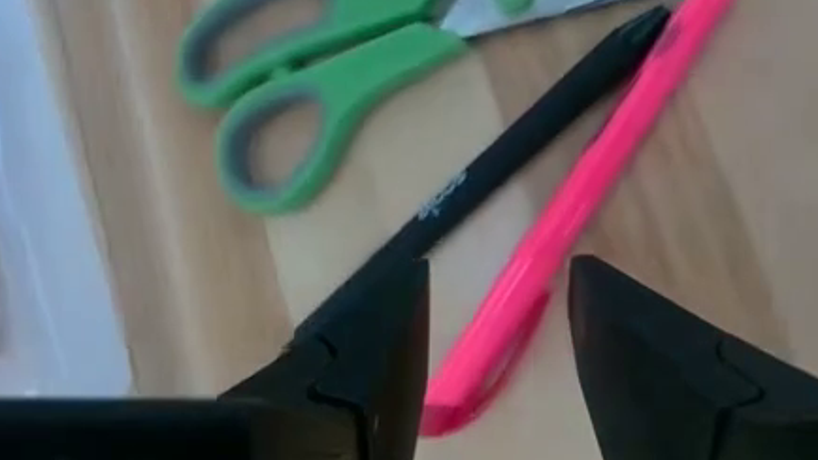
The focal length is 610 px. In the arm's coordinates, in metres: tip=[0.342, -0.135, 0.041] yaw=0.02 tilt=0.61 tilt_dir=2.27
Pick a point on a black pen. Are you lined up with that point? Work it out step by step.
Black pen: at (489, 166)
Spot straight below the gripper: (562, 277)
Gap right in the picture ≈ -0.018 m
Gap up in the picture ≈ 0.028 m
Picture right, in the arm's axes = (cos(yaw), sin(yaw)) = (cos(0.02), sin(0.02)) = (1.000, 0.020)
Picture up, in the arm's axes = (-sin(yaw), cos(yaw)) = (-0.020, 1.000)
Move = gap right × picture right + gap up × picture up = -0.018 × (1.000, 0.020) + 0.028 × (-0.020, 1.000) = (-0.019, 0.028) m
Goal = tip + move = (0.342, -0.135) + (-0.019, 0.028) = (0.323, -0.107) m
Distance to move = √((-0.019)² + 0.028²) = 0.034 m
Lined up (within 0.02 m)? 0.034 ≥ 0.02, so no
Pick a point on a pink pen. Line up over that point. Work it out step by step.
Pink pen: at (583, 195)
Spot straight below the gripper: (562, 277)
Gap right in the picture ≈ 0.005 m
Gap up in the picture ≈ 0.020 m
Picture right, in the arm's axes = (cos(yaw), sin(yaw)) = (cos(0.02), sin(0.02)) = (1.000, 0.020)
Picture up, in the arm's axes = (-sin(yaw), cos(yaw)) = (-0.020, 1.000)
Move = gap right × picture right + gap up × picture up = 0.005 × (1.000, 0.020) + 0.020 × (-0.020, 1.000) = (0.005, 0.020) m
Goal = tip + move = (0.342, -0.135) + (0.005, 0.020) = (0.347, -0.115) m
Distance to move = √(0.005² + 0.020²) = 0.021 m
Lined up before moving (within 0.02 m)? 0.021 ≥ 0.02, so no
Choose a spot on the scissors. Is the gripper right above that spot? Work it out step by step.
Scissors: at (404, 34)
Spot straight below the gripper: (562, 277)
Gap right in the picture ≈ -0.042 m
Gap up in the picture ≈ 0.067 m
Picture right, in the arm's axes = (cos(yaw), sin(yaw)) = (cos(0.02), sin(0.02)) = (1.000, 0.020)
Picture up, in the arm's axes = (-sin(yaw), cos(yaw)) = (-0.020, 1.000)
Move = gap right × picture right + gap up × picture up = -0.042 × (1.000, 0.020) + 0.067 × (-0.020, 1.000) = (-0.043, 0.066) m
Goal = tip + move = (0.342, -0.135) + (-0.043, 0.066) = (0.299, -0.069) m
Distance to move = √((-0.043)² + 0.066²) = 0.079 m
Lined up (within 0.02 m)? 0.079 ≥ 0.02, so no
